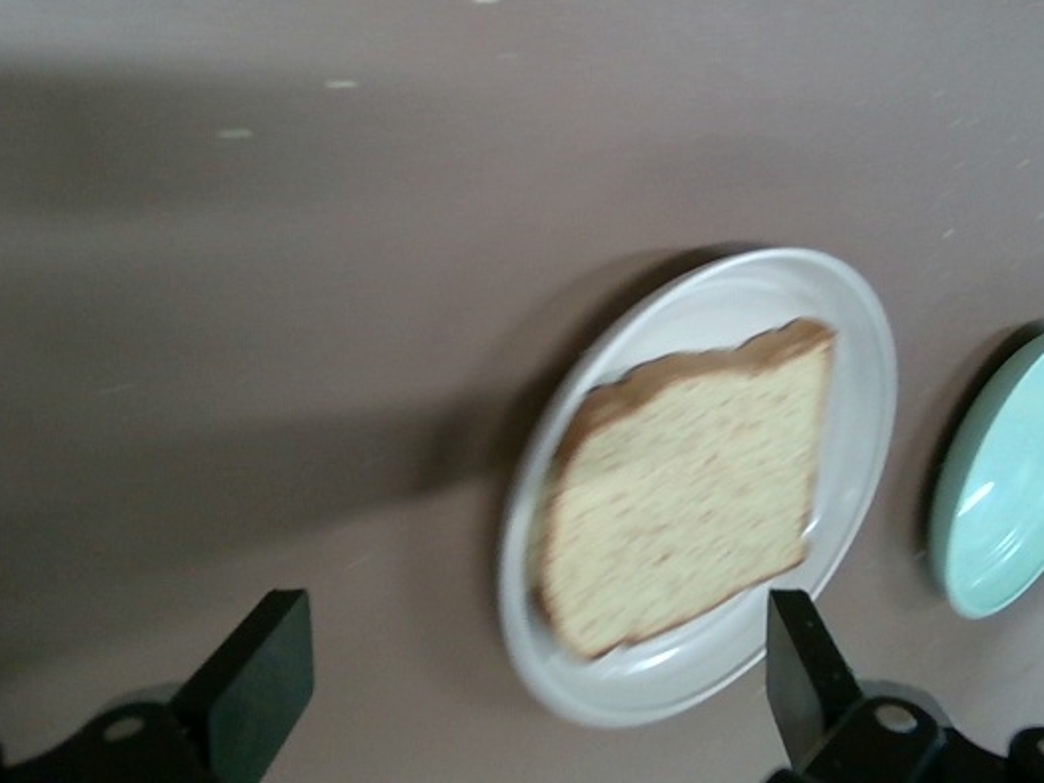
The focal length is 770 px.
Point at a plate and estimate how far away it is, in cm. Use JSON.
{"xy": [851, 425], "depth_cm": 35.5}
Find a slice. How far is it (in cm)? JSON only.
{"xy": [694, 487], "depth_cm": 29.9}
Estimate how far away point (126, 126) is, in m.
0.175
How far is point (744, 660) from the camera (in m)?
0.346
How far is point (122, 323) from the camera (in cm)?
18.7
